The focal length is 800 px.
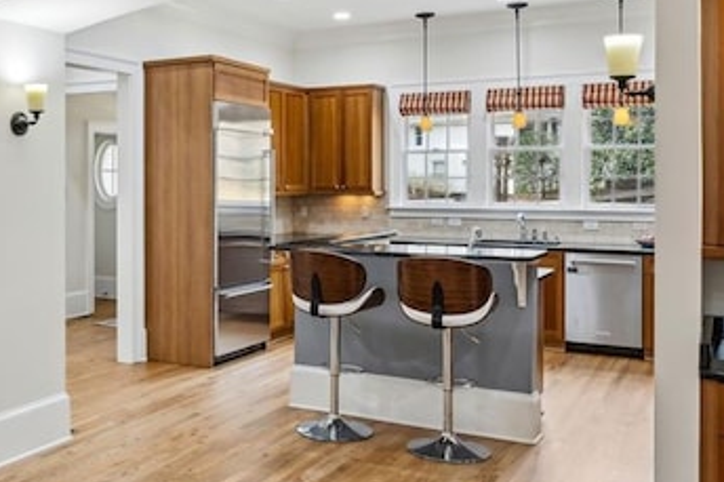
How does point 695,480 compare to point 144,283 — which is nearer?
point 695,480

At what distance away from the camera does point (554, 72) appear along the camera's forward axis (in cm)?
780

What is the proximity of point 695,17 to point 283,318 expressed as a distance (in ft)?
18.7

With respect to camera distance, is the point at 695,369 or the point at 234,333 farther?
the point at 234,333

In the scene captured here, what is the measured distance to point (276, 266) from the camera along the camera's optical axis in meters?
7.51

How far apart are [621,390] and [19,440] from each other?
13.6 feet

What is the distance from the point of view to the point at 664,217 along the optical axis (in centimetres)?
263

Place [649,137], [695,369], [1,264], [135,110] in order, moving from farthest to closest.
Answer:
[649,137] > [135,110] > [1,264] > [695,369]

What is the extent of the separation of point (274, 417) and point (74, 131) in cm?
541

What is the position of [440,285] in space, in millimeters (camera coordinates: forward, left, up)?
(4236, -396, -227)

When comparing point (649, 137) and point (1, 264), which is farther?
point (649, 137)

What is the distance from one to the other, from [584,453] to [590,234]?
349 cm

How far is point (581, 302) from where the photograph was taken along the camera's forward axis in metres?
7.25

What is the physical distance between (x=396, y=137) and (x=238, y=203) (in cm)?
239

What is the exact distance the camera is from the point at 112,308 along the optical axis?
9.21m

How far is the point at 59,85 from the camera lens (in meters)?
4.37

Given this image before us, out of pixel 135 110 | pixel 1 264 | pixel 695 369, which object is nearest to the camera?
pixel 695 369

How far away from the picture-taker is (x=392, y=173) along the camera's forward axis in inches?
333

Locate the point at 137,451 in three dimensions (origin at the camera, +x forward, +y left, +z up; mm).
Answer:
(4320, 1242, -1165)

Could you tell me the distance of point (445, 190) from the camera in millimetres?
8333

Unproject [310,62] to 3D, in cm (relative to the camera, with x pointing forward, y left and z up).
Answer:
(867, 58, 196)

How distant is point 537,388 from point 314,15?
439 cm

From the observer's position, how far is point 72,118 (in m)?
8.99
